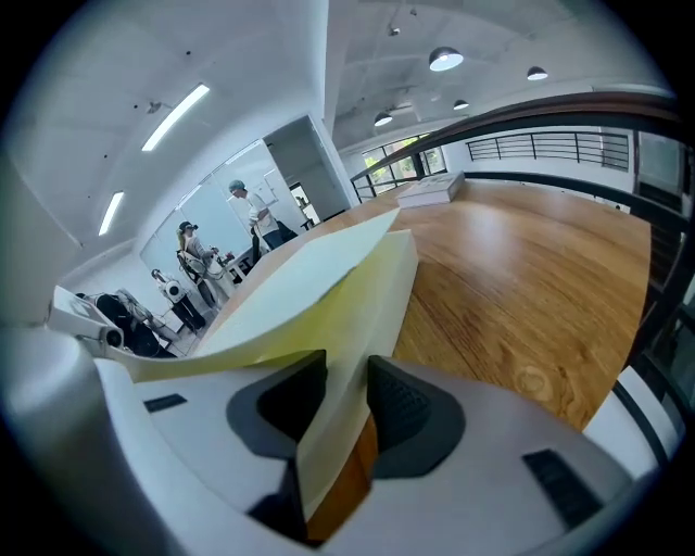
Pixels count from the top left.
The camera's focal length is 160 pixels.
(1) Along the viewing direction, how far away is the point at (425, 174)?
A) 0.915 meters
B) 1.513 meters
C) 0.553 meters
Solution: A) 0.915 meters
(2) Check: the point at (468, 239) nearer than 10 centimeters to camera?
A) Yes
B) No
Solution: B) No
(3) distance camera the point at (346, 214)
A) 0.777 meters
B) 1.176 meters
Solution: A) 0.777 meters
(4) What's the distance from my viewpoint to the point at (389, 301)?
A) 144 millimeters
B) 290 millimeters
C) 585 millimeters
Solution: A) 144 millimeters
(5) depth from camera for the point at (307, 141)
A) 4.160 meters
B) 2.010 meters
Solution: A) 4.160 meters
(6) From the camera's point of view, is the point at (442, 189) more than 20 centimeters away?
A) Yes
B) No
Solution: A) Yes
